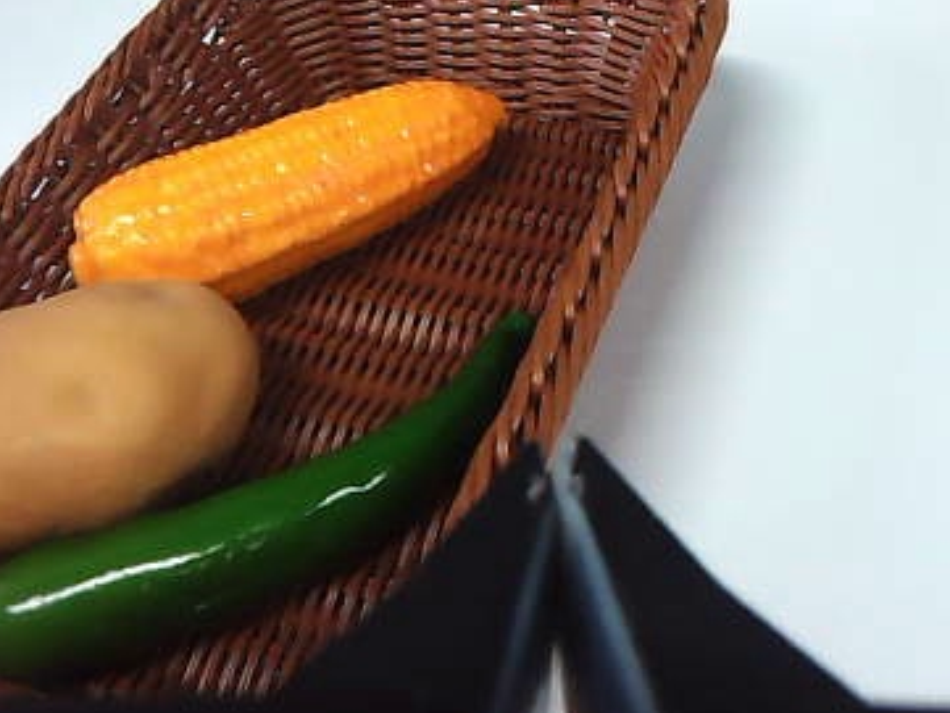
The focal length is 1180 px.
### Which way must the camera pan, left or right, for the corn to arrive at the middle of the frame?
left

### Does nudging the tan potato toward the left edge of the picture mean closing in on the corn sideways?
no

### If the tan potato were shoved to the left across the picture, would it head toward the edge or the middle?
the edge

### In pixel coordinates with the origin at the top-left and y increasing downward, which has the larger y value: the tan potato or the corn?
the tan potato

